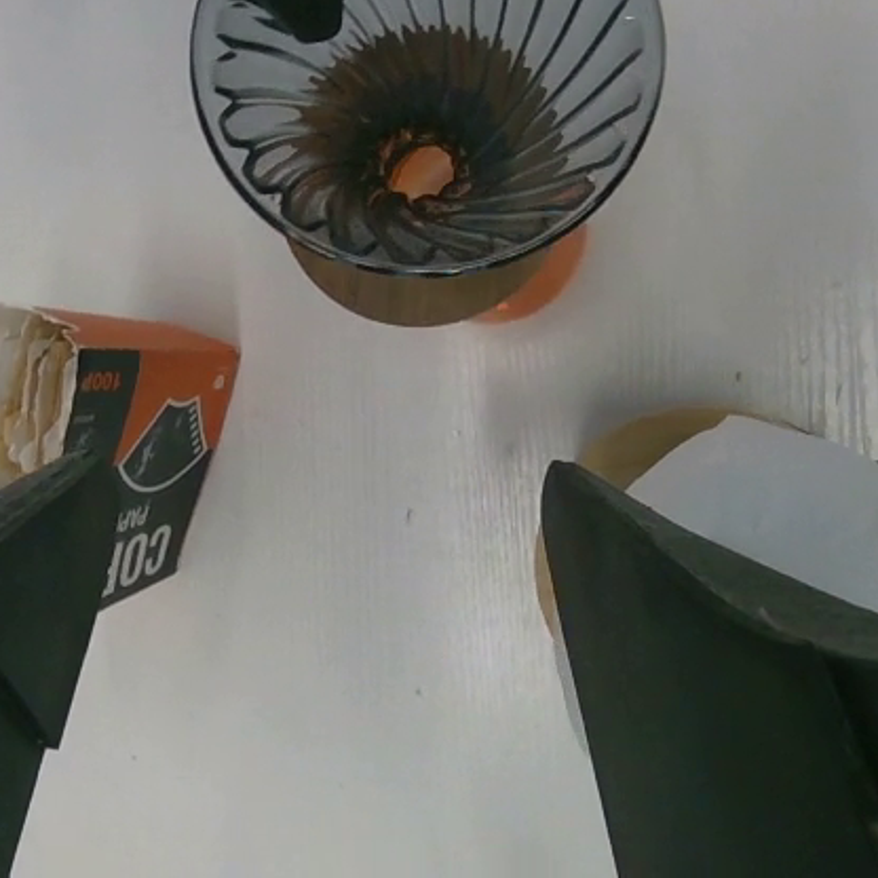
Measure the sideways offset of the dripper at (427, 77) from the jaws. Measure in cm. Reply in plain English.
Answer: The lateral shift required before the jaws line up with the dripper at (427, 77) is 2.6 centimeters right.
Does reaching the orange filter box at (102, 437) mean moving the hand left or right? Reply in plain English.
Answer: From the hand's current position, the orange filter box at (102, 437) is to the left.
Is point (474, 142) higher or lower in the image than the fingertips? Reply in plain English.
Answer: In the image, point (474, 142) appears higher than the fingertips.
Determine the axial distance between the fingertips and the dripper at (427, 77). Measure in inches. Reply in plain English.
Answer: Measured along the approach axis, the fingertips are short of the dripper at (427, 77) by 5.9 inches.
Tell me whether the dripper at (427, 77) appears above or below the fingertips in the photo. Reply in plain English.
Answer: In the photo, the dripper at (427, 77) is above the fingertips.
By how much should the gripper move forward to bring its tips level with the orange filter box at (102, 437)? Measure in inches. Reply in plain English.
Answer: The forward distance from the fingertips along the gripper's pointing direction to the orange filter box at (102, 437) is 4.7 inches.
